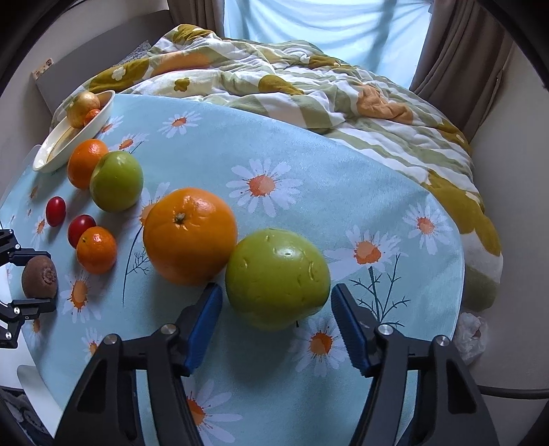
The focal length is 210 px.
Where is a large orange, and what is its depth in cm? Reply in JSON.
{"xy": [189, 236], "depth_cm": 9.8}
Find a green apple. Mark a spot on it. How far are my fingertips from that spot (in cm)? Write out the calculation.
Where the fingertips would meet: at (276, 292), depth ≈ 12.9 cm
Green apple: at (278, 278), depth ≈ 8.6 cm
Forward = object depth − fingertip depth = 8.6 − 12.9 = -4.3 cm
Right of the fingertips ≈ 0.0 cm
Down from the fingertips ≈ -1.8 cm
Distance = √(forward² + right² + down²) = √((-4.3)² + 0.0² + (-1.8)²) = 4.7 cm
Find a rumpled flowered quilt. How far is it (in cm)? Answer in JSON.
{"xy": [309, 86], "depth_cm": 59.4}
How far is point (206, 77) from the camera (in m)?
0.548
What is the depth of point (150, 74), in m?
0.588
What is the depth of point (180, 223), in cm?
9.8
